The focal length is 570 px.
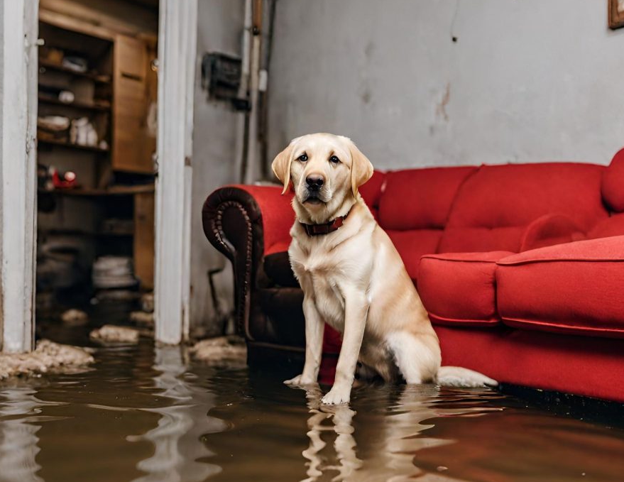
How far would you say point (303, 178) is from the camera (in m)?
1.82

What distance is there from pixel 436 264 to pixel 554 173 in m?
0.92

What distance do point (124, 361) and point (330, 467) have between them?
1697 mm

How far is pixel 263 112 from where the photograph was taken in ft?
13.4

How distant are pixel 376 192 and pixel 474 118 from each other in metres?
0.68

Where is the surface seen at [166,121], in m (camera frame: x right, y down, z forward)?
(-0.88, -0.73, 3.48)

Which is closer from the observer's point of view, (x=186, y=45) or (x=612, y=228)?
(x=612, y=228)

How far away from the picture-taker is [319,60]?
12.8 ft

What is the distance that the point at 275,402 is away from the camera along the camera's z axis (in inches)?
69.4

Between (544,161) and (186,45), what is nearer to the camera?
(544,161)

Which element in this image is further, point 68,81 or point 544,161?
point 68,81

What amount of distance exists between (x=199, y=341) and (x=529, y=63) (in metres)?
2.41

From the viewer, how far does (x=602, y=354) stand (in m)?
1.60

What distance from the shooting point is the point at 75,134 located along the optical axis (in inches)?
231

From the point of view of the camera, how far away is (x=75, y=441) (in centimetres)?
135

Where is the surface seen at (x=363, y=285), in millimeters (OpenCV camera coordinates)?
(170, 146, 1873)

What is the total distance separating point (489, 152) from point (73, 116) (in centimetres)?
462

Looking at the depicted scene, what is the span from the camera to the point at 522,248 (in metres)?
2.03

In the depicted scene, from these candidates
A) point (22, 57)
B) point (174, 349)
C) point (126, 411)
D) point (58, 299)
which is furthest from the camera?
point (58, 299)

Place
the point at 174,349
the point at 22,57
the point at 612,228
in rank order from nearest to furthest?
the point at 612,228 < the point at 22,57 < the point at 174,349

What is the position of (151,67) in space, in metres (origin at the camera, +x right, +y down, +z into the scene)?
(-1.73, -1.87, 6.16)

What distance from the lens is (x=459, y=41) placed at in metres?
3.18

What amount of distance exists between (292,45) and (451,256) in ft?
8.58
